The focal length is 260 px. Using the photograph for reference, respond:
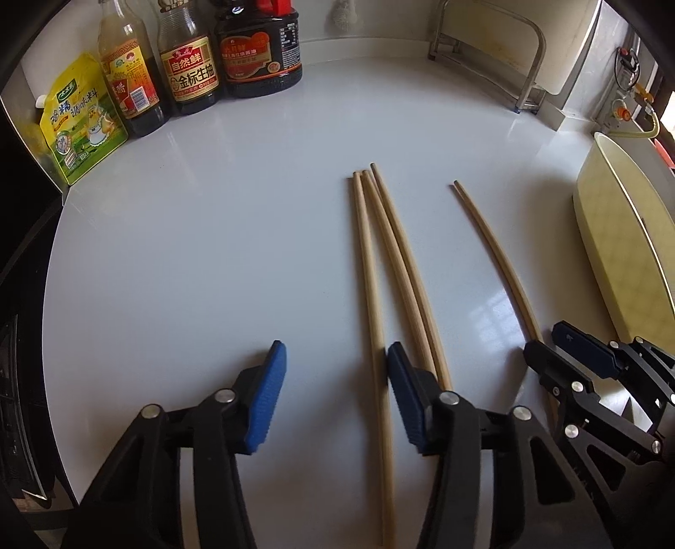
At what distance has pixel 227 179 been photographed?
6.98 inches

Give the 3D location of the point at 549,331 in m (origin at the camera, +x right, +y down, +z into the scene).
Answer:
(0.145, 0.033, 0.130)

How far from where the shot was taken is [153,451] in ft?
0.149

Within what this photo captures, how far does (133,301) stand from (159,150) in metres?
0.179

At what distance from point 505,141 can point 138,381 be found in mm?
396

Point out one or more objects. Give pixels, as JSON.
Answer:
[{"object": "yellow seasoning pouch", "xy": [80, 123]}]

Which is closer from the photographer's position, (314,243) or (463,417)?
(463,417)

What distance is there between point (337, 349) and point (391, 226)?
82mm

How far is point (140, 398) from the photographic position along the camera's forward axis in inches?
4.35

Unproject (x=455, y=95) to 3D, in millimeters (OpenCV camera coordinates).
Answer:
(163, -258, 259)

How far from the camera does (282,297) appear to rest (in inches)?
5.47

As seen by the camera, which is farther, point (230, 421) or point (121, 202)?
point (121, 202)

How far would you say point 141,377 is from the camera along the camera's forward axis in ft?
0.380

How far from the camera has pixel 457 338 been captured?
13.0 centimetres

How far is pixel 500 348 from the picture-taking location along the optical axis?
0.416 feet

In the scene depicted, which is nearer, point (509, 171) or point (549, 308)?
point (549, 308)

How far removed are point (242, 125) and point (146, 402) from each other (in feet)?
0.818

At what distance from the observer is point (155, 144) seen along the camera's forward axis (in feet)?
0.694
